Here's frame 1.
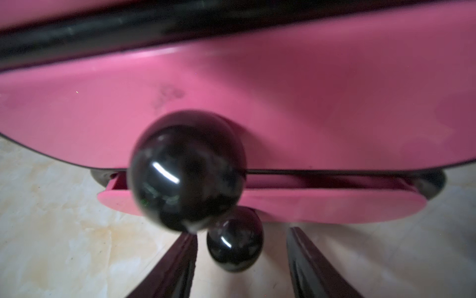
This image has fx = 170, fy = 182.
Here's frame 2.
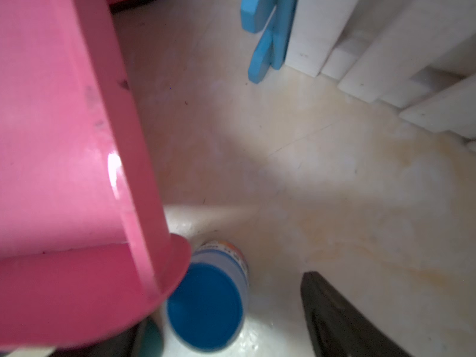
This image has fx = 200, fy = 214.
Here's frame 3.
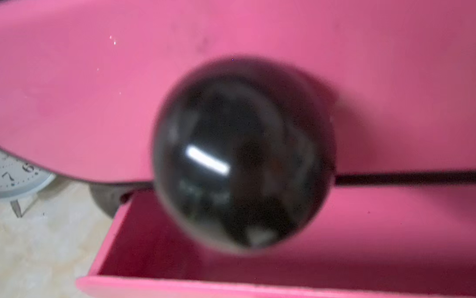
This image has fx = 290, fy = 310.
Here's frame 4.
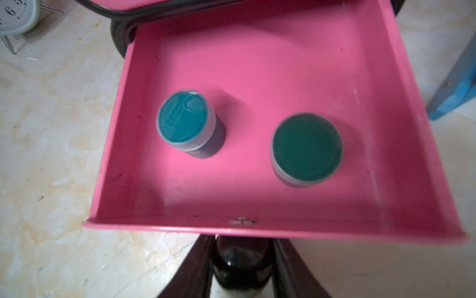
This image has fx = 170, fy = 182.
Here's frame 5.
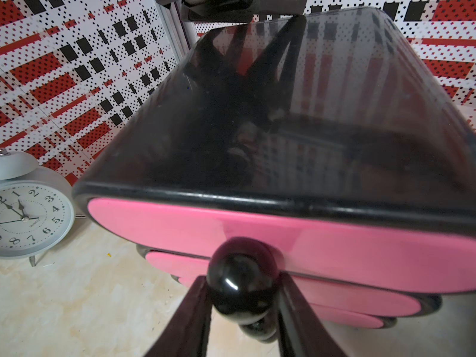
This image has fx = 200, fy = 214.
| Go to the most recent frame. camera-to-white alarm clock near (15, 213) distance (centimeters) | 26.3 |
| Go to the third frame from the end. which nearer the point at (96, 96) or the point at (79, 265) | point at (96, 96) |
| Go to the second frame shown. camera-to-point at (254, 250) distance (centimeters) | 11.3 |
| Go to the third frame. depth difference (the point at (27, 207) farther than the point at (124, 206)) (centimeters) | 24.1 |
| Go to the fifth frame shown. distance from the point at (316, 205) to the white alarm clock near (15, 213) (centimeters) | 37.2 |
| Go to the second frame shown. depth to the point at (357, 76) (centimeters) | 9.7 |
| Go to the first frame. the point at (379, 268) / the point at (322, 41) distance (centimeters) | 12.5 |
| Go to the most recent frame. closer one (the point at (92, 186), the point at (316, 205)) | point at (316, 205) |
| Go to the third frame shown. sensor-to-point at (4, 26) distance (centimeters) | 6.9 |
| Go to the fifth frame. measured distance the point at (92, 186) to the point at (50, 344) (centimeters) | 26.4 |
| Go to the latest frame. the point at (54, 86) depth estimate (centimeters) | 37.0 |
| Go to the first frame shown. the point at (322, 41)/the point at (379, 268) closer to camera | point at (322, 41) |
